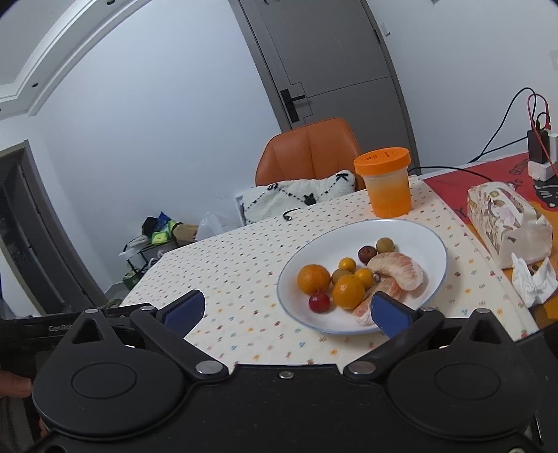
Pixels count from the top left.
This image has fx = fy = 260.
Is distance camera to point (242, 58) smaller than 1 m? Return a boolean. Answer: False
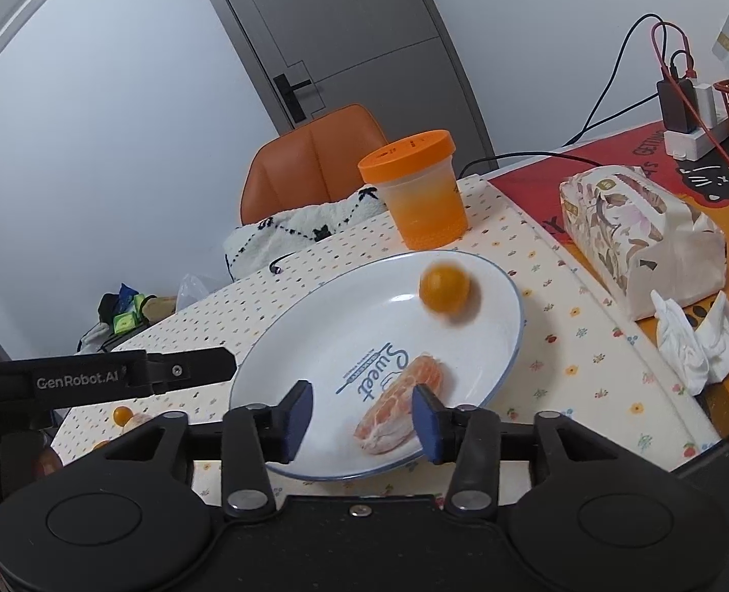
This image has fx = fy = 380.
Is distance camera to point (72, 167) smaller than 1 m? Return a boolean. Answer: False
